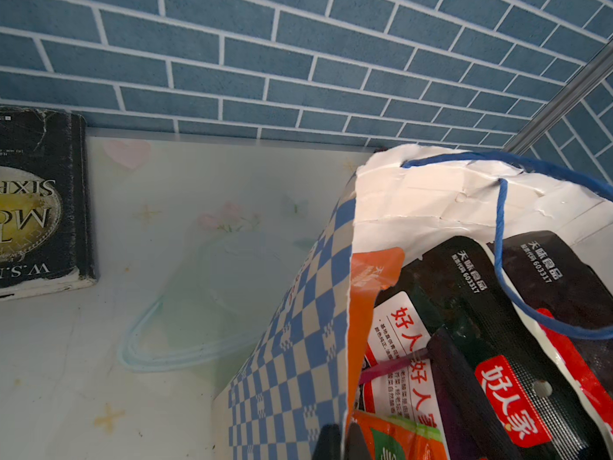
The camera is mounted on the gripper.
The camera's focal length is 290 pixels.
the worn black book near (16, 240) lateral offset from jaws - left: 31.7 cm
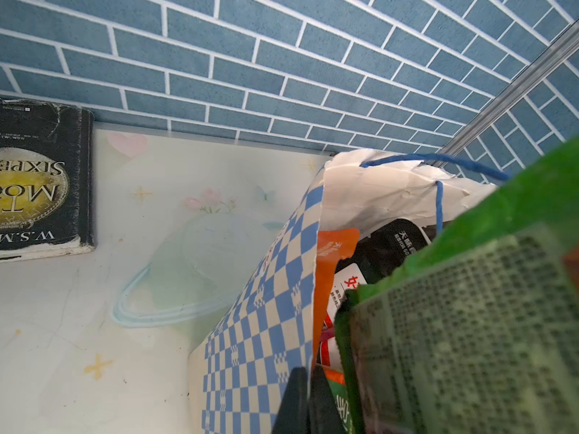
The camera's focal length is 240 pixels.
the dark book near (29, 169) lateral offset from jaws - left: 34.3 cm
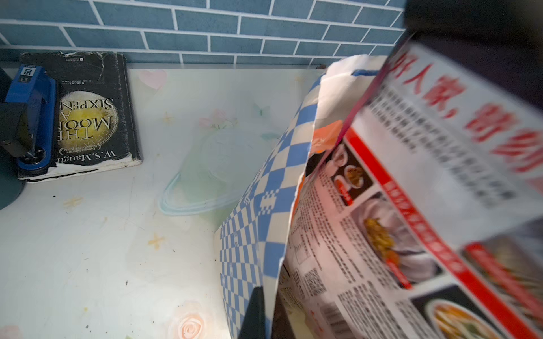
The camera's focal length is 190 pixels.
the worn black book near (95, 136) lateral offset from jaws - left: 27.6 cm
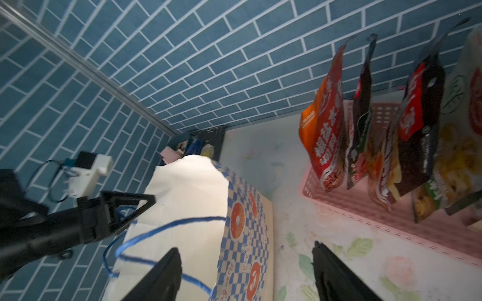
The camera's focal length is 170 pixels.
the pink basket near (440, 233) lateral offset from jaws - right: 35.1 cm
